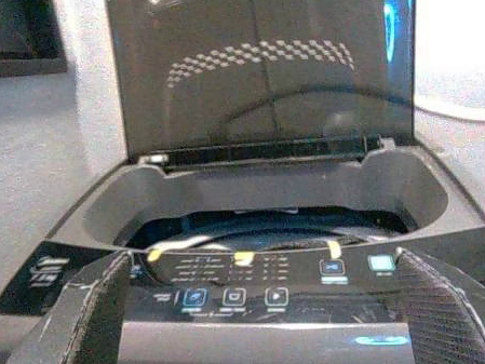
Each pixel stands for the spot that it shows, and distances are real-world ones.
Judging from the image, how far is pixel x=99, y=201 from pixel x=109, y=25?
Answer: 267 millimeters.
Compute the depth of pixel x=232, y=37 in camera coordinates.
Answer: 623 millimeters.
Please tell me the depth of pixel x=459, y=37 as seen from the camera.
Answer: 720 millimeters.
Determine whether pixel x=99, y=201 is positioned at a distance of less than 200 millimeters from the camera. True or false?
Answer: False.
